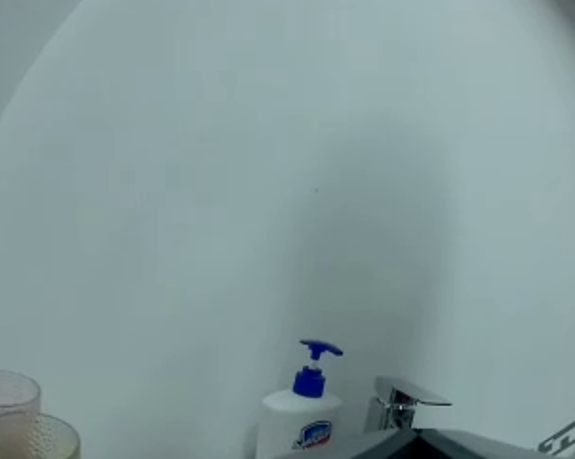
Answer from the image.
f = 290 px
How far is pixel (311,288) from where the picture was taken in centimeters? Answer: Around 34.8 cm.
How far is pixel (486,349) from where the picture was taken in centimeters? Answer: Around 36.7 cm.
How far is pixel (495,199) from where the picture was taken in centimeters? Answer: Around 42.6 cm.
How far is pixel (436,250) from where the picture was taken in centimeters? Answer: Around 38.5 cm.
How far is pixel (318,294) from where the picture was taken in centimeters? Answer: Around 34.7 cm.
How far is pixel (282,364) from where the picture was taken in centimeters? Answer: Around 32.5 cm.
